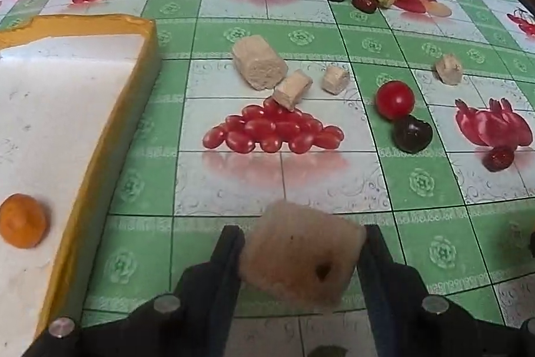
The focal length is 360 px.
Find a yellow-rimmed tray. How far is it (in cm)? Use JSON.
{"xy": [40, 111], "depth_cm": 22.9}
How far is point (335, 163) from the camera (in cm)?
23.9
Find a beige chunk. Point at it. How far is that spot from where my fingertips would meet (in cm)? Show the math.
Where the fingertips would meet: at (297, 235), depth ≈ 13.1 cm
Beige chunk: at (256, 60), depth ≈ 25.0 cm
Ahead = object depth - fingertip depth = 25.0 - 13.1 = 11.9 cm
Right of the fingertips ≈ -2.9 cm
Down from the fingertips ≈ -9.2 cm
Total distance = √(ahead² + right² + down²) = √(11.9² + (-2.9)² + (-9.2)²) = 15.3 cm
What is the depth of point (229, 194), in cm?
21.5
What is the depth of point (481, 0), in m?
0.46
